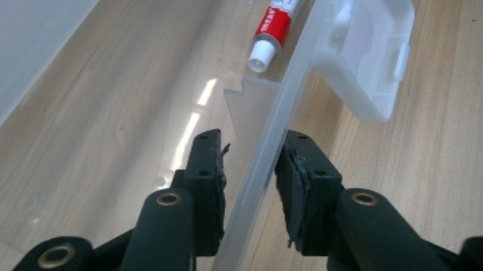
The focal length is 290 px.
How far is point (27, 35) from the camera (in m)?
0.25
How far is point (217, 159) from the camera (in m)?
0.09
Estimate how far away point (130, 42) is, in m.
0.24
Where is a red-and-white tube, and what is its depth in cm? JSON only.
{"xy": [272, 31], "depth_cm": 19.3}
